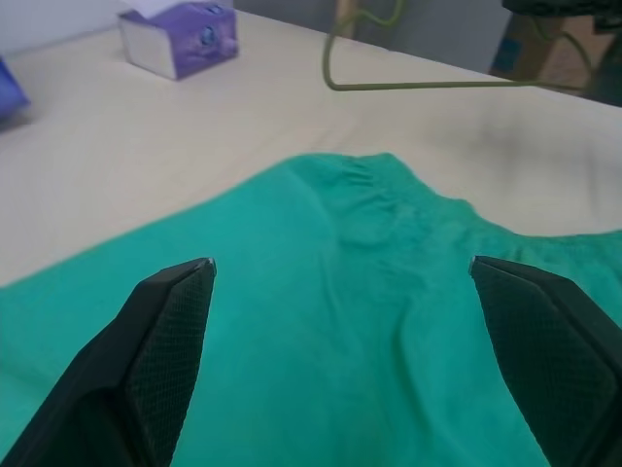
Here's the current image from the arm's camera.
- Euclidean the point at <535, 383>–the gathered waistband at <374, 195>: 23.1 centimeters
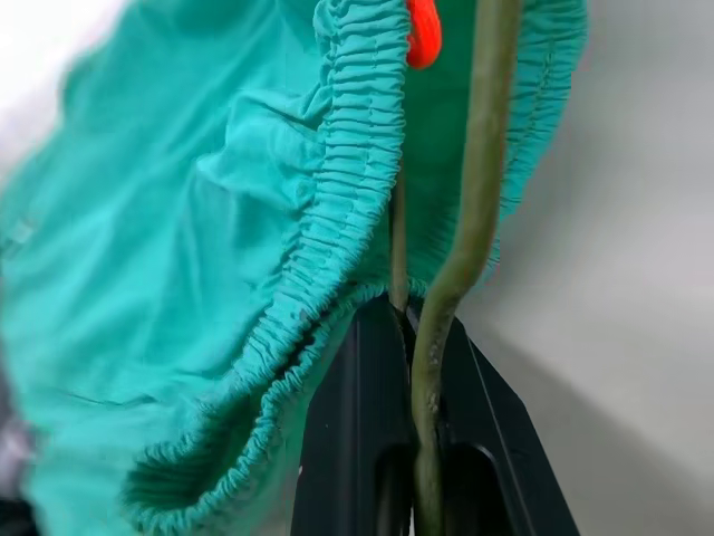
- Euclidean the point at <382, 22>–the point at <95, 292>: 16.0 centimeters
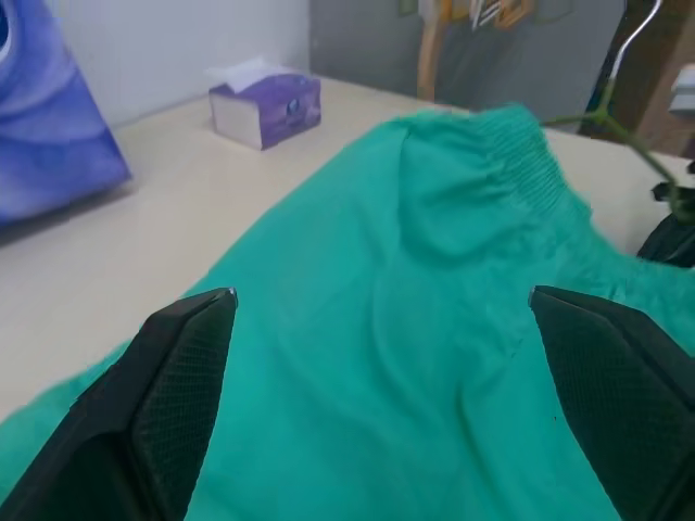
- Euclidean the point at <87, 397>–the point at <538, 296>: 9.3 centimeters
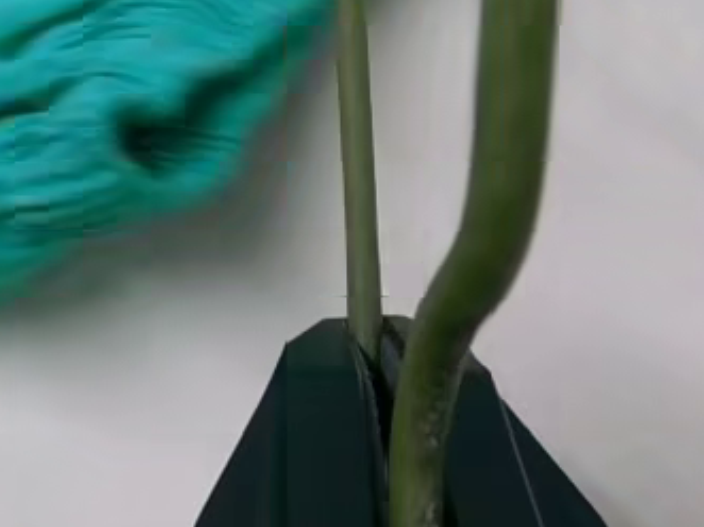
- Euclidean the point at <179, 11>–the point at <28, 139>: 3.7 centimeters
